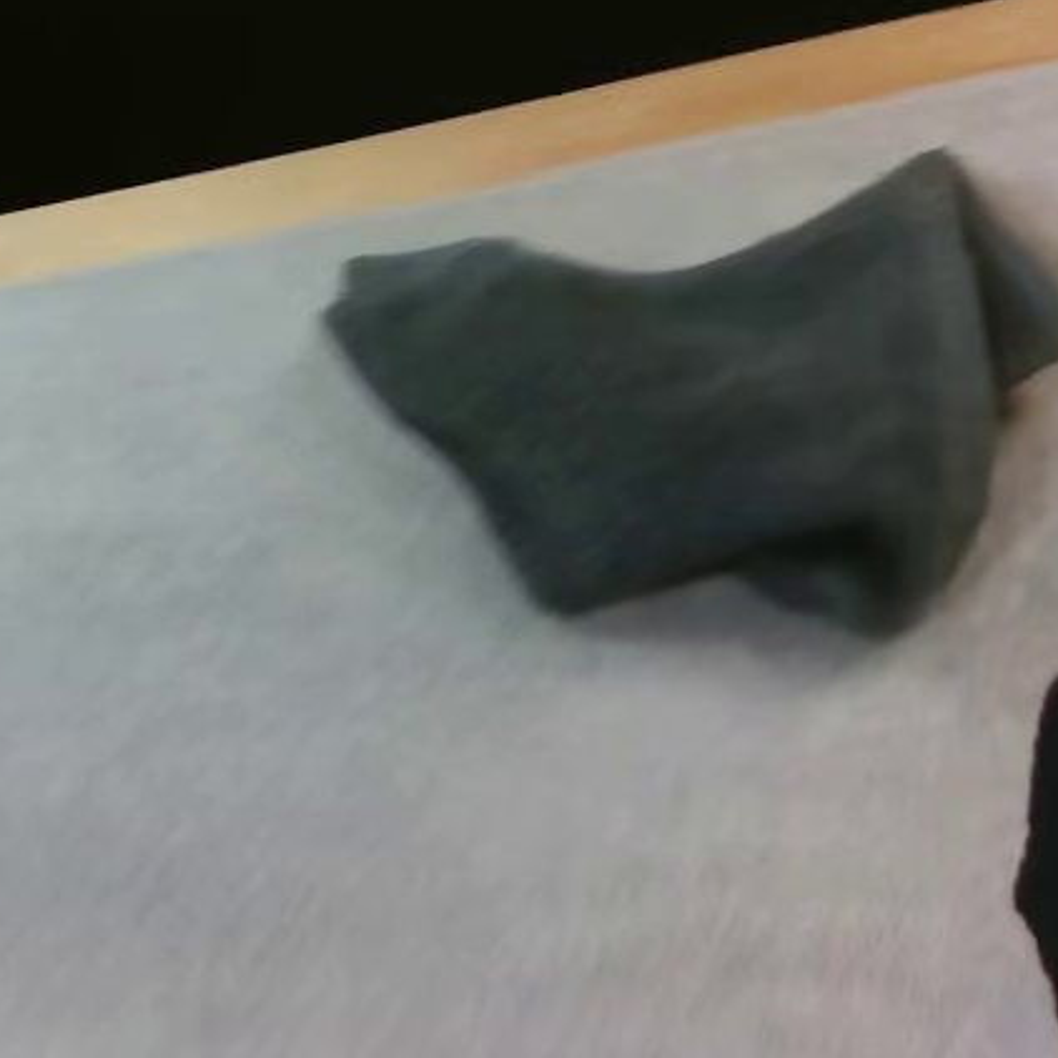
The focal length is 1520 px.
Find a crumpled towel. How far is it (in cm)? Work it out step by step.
Position in the image: (720, 417)
Edges: (459, 476), (1046, 368)
Apparent size = √((1046 − 459)² + (476 − 368)²) = 597 px
True size ≈ 16.8 cm
Depth = focal length × true size ÷ apparent size = 1520 × 16.8 ÷ 597 = 42.8 cm
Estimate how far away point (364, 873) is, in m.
0.438
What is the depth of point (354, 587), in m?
0.496
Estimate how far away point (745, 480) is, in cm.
38.9
